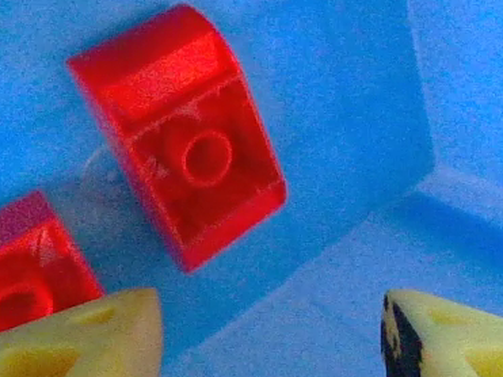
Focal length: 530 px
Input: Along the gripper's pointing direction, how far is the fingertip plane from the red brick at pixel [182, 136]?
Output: Roughly 0.038 m.
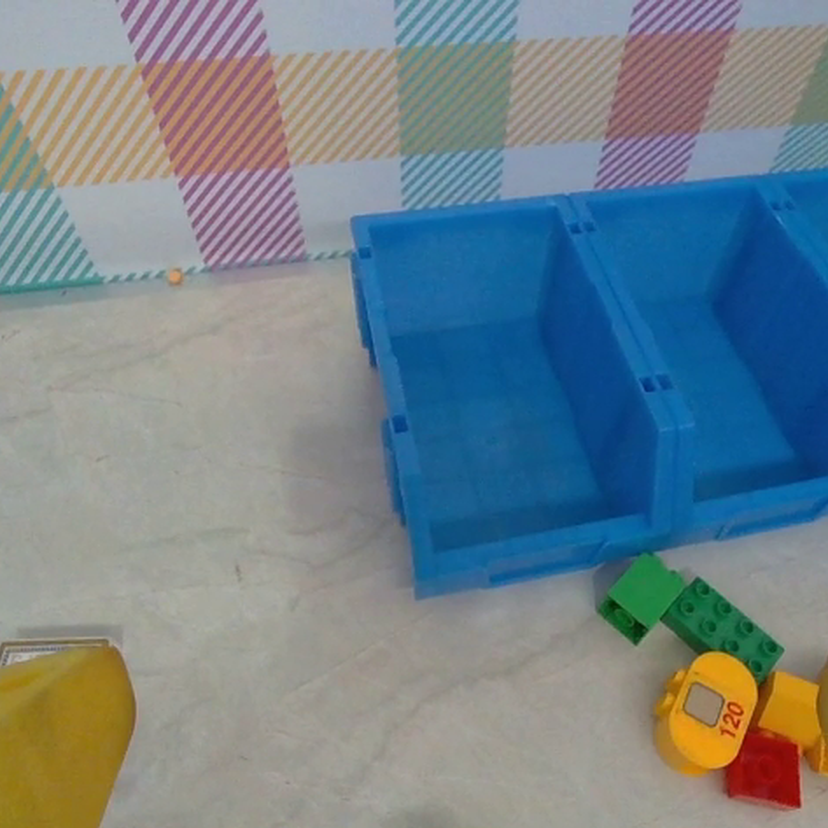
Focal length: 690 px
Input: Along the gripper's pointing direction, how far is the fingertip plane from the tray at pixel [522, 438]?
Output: Roughly 0.372 m.
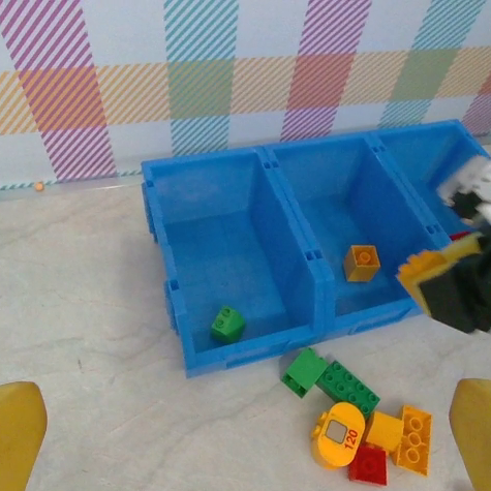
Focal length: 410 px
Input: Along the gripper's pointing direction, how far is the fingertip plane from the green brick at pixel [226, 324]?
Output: Roughly 0.309 m.
